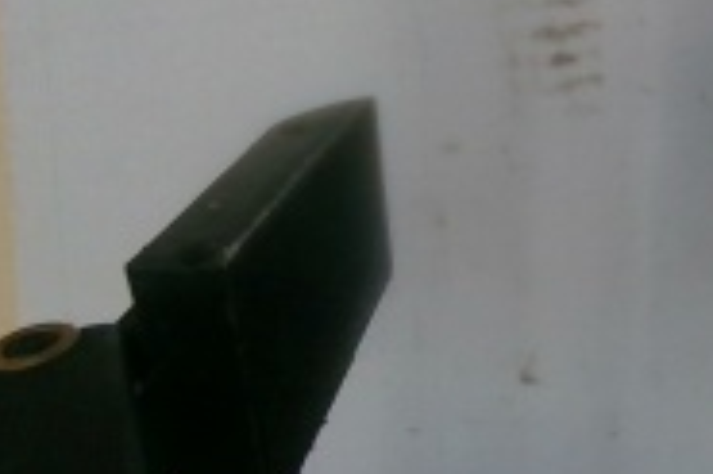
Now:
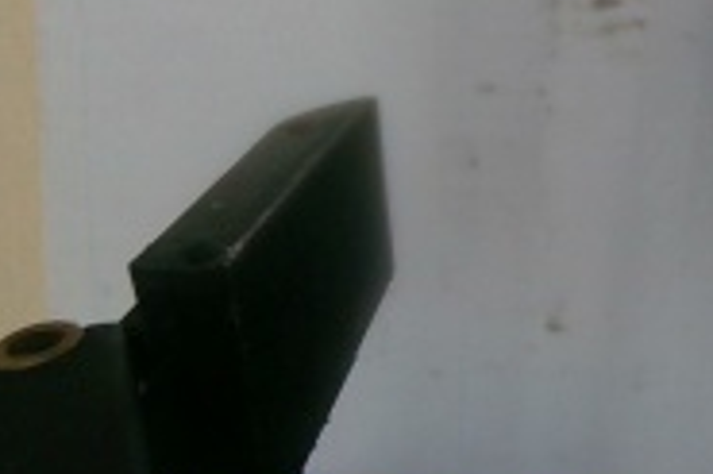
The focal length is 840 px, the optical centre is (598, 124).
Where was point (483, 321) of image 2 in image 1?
[458, 377]
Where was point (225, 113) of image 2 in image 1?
[195, 182]
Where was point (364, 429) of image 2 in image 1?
out of view
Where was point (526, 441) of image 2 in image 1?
out of view
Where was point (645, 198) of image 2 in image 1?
[611, 249]
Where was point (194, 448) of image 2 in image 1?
on the gripper
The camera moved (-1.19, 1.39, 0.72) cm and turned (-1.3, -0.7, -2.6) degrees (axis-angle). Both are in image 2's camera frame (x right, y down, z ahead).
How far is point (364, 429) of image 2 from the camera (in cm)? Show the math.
Match in image 1: out of view, so can't triangulate
Estimated depth ~ 37.3 cm
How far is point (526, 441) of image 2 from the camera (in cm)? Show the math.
Match in image 1: out of view, so can't triangulate
Estimated depth ~ 36.1 cm
